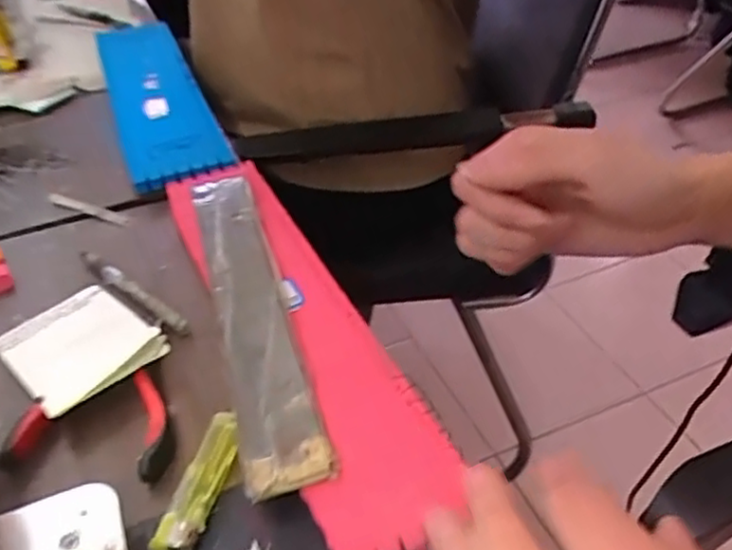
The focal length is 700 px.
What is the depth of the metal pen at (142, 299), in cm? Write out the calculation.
Opposite edges: (80, 254), (190, 332)
Real span across the line of sight ≈ 8.7 cm
Span in the image = √((190 − 80)² + (332 − 254)²) = 135 px
Depth = focal length × real span ÷ span in the image = 700 × 8.7 ÷ 135 = 45.1 cm
